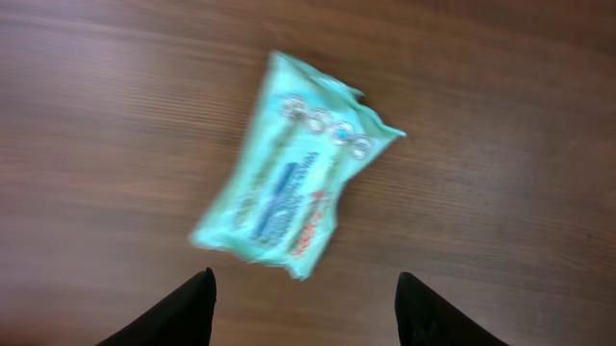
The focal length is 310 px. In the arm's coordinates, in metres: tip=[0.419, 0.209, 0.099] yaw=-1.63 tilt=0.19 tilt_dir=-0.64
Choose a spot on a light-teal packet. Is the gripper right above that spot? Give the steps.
Light-teal packet: at (318, 135)
Going straight down, the gripper lands at: (289, 190)
Offset right in the image ≈ 0.016 m
Offset up in the image ≈ 0.033 m
Image right, in the arm's axes = (cos(yaw), sin(yaw)) = (cos(-1.63), sin(-1.63)) = (-0.059, -0.998)
Image up, in the arm's axes = (-sin(yaw), cos(yaw)) = (0.998, -0.059)
Move = offset right * image right + offset up * image up = 0.016 * (-0.059, -0.998) + 0.033 * (0.998, -0.059) = (0.032, -0.018) m
Goal = tip + move = (0.419, 0.209) + (0.032, -0.018) = (0.451, 0.191) m
Distance to move = sqrt(0.032^2 + (-0.018)^2) = 0.037 m
Lined up (within 0.02 m)? 0.037 >= 0.02, so no
